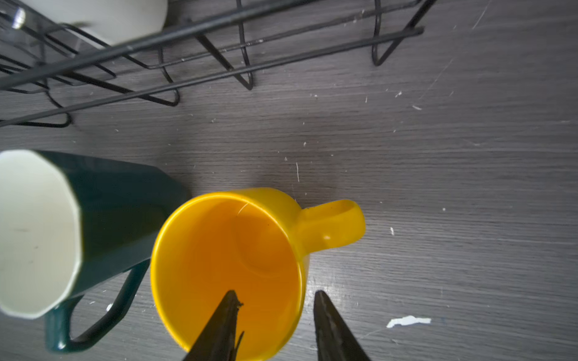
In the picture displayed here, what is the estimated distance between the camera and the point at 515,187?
170 mm

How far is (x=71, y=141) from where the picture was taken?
228 mm

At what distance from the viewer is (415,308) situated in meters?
0.18

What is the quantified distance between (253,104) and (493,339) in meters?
0.27

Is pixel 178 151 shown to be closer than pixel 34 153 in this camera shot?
No

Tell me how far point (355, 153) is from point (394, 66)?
0.07m

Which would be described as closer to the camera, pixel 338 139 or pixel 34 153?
pixel 34 153

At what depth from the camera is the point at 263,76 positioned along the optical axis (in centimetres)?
19.6

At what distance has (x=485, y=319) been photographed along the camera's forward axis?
6.82 inches

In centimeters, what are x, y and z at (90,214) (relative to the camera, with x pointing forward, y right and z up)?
(10.1, -10.3, -1.6)

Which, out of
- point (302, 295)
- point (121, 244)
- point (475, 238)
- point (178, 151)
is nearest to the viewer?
point (302, 295)

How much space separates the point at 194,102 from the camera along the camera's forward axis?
0.675 feet

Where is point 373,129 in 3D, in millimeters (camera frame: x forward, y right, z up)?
(184, 72, 41)

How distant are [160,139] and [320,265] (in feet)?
0.66

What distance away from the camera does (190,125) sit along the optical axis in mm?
207

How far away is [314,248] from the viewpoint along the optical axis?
107 millimetres

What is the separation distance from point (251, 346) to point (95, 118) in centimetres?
27.5

